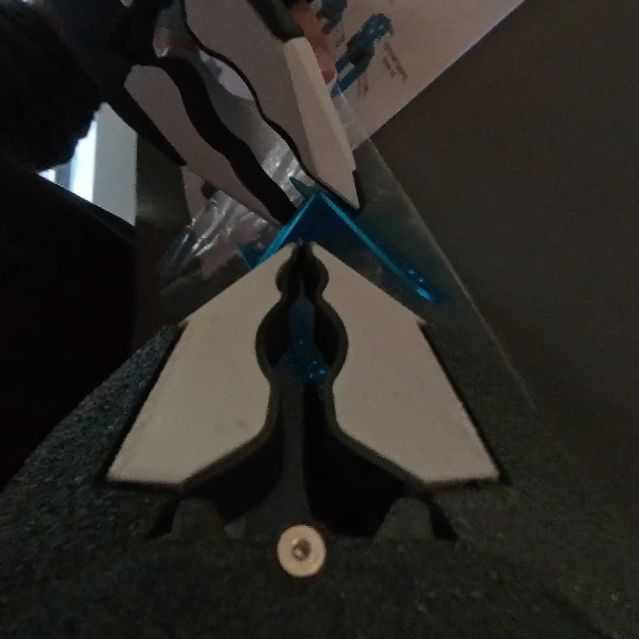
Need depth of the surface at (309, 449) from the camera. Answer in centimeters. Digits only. 18.4
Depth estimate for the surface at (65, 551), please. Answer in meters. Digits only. 0.057
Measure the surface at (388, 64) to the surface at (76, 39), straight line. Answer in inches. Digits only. 5.2
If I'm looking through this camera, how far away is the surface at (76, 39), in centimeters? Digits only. 15.7
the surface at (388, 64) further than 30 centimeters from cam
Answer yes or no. no
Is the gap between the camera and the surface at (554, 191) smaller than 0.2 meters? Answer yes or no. yes
